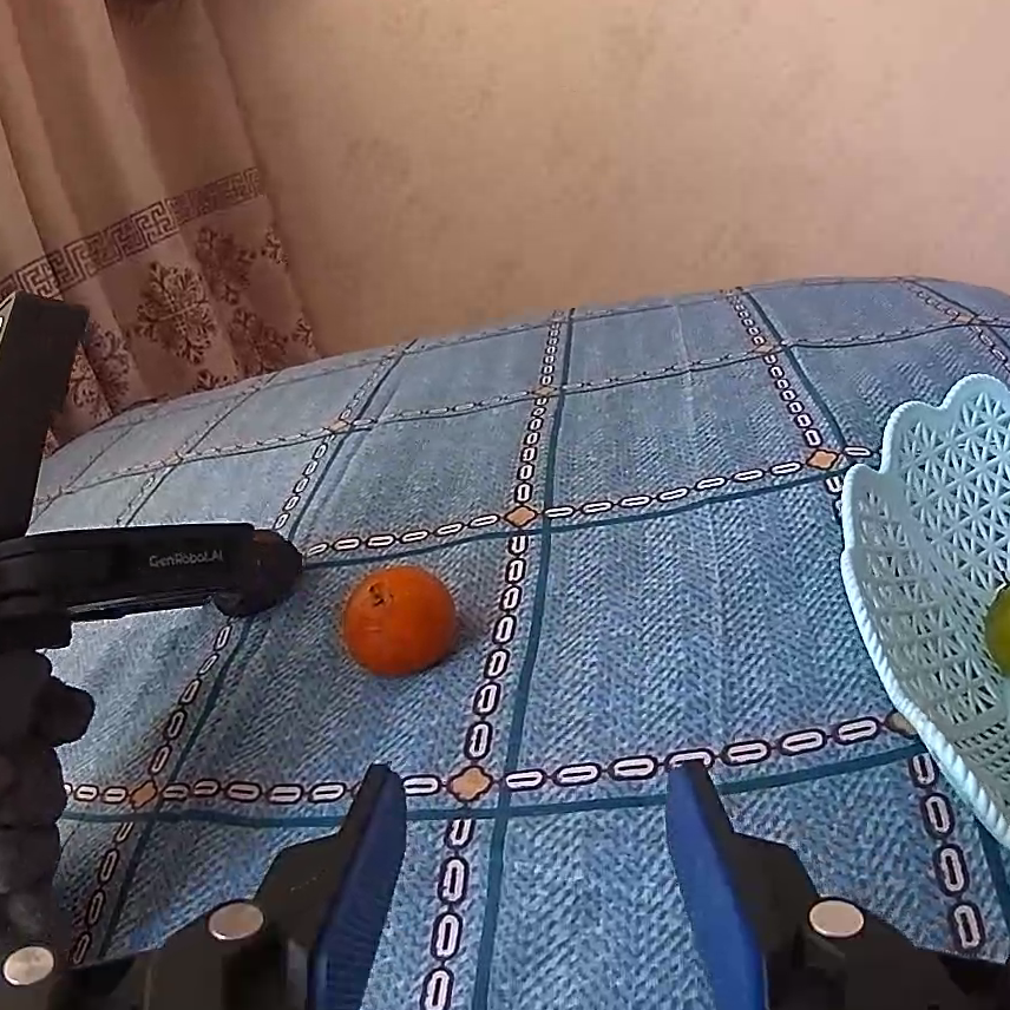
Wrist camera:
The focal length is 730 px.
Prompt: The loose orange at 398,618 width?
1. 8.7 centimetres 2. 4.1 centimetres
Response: 2

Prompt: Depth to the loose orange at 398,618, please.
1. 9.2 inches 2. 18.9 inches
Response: 1

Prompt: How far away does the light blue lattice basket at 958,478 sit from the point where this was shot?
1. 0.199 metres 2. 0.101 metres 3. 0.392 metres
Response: 1

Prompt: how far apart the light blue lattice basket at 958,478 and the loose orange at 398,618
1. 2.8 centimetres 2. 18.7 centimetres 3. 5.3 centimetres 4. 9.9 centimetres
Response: 2

